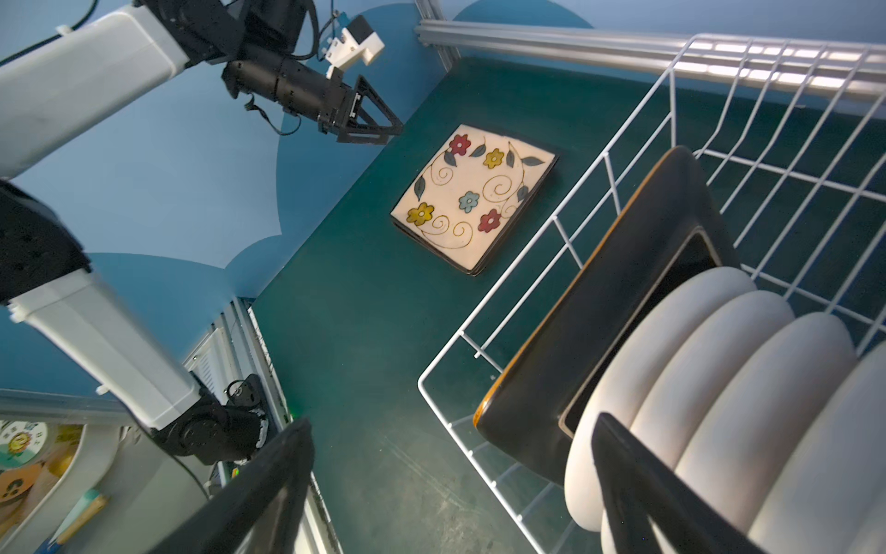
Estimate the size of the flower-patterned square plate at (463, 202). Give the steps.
True size ≈ 21.6 cm
Opposite edges: (430, 249), (509, 137)
Size in pixels = √((509 - 430)² + (249 - 137)²) = 137 px
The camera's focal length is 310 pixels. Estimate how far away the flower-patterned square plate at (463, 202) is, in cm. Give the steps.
Depth = focal length · true size / size in pixels = 310 · 21.6 / 137 = 48.9 cm
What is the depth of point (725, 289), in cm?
17.9
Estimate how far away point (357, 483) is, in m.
0.399
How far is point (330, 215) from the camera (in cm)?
68.9
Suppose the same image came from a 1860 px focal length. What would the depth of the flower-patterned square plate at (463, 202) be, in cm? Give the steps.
Depth = focal length · true size / size in pixels = 1860 · 21.6 / 137 = 293.3 cm
